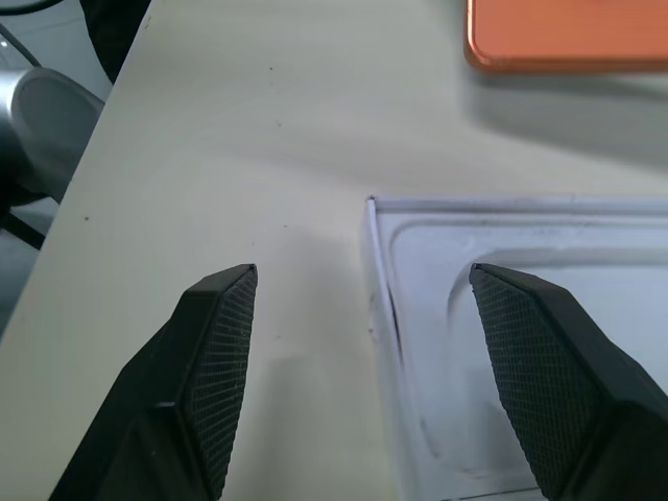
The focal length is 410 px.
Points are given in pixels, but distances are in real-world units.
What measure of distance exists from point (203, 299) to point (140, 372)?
0.02m

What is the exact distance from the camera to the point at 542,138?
7.41 inches

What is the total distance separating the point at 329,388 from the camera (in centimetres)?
11.9

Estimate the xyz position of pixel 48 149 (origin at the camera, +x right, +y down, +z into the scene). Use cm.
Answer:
(-20.0, -7.2, 29.1)

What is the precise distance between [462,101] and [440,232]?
0.08 m

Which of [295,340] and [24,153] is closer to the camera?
[295,340]

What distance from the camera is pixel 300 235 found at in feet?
0.47

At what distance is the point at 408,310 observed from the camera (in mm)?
131

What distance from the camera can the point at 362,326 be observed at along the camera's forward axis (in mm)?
129

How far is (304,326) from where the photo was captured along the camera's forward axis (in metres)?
0.13

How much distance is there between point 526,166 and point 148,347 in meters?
0.17

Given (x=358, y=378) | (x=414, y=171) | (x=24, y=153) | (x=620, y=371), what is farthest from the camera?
(x=24, y=153)

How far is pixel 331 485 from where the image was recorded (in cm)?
10.6

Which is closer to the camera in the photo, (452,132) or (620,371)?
(620,371)

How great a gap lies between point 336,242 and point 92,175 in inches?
3.66

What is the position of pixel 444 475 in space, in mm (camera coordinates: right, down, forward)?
(31, 60, 108)

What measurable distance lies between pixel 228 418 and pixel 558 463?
0.06 metres

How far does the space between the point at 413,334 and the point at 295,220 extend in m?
0.06

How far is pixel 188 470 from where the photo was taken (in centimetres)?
6.3

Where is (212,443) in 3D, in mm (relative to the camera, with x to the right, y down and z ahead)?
(-19, 31, 67)

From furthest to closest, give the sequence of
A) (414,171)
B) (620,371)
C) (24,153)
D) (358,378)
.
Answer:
(24,153), (414,171), (358,378), (620,371)

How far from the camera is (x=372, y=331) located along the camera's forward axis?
0.420ft

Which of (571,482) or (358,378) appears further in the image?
(358,378)
